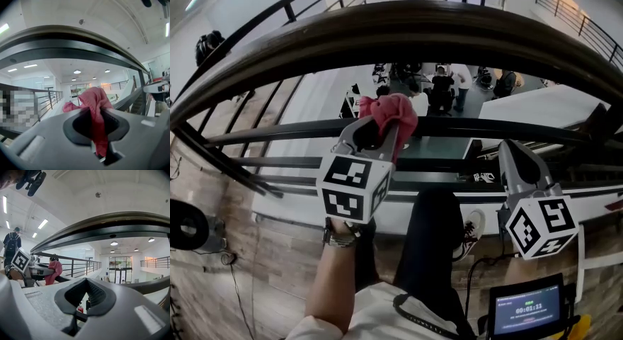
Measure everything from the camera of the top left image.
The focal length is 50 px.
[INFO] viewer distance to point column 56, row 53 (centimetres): 9
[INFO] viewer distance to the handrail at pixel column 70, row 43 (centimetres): 8
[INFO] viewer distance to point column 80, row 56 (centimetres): 11
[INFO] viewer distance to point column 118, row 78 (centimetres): 470
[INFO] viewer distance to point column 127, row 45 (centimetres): 171
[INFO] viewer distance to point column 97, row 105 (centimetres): 10
